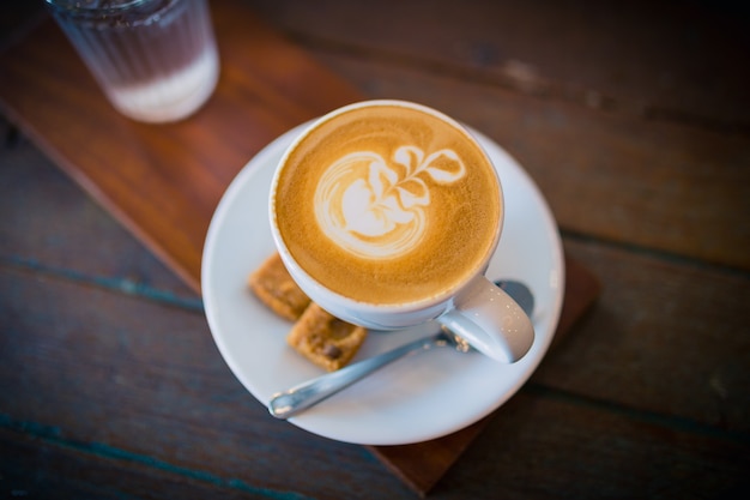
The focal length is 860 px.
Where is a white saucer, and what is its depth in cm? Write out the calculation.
Position in the image: (399, 384)
Edge pixels: (205, 305), (554, 330)
Span in pixels = sqrt((554 - 205)^2 + (330 - 305)^2) = 350 px
Actual span: about 14.8 cm
Distance = focal length * actual span / span in pixels = 860 * 14.8 / 350 = 36.4 cm
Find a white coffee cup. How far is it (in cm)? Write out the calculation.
Position in the image: (397, 212)
Edge pixels: (303, 133), (526, 351)
Span in pixels = sqrt((526 - 303)^2 + (351 - 133)^2) = 312 px
Actual span: about 12.4 cm
Distance = focal length * actual span / span in pixels = 860 * 12.4 / 312 = 34.2 cm
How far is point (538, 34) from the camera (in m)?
0.486
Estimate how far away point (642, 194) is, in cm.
44.1
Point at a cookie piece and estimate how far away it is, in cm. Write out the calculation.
Position in the image: (325, 338)
Edge pixels: (292, 327), (358, 349)
Span in pixels = sqrt((358 - 292)^2 + (349 - 327)^2) = 70 px
Actual span: about 2.9 cm
Distance = focal length * actual span / span in pixels = 860 * 2.9 / 70 = 35.6 cm
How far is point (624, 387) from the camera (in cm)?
39.4
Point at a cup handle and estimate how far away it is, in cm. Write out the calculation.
Position in the image: (490, 321)
Edge pixels: (457, 296), (527, 350)
Span in pixels = sqrt((527 - 457)^2 + (350 - 296)^2) = 88 px
Actual span: about 3.4 cm
Distance = focal length * actual span / span in pixels = 860 * 3.4 / 88 = 33.2 cm
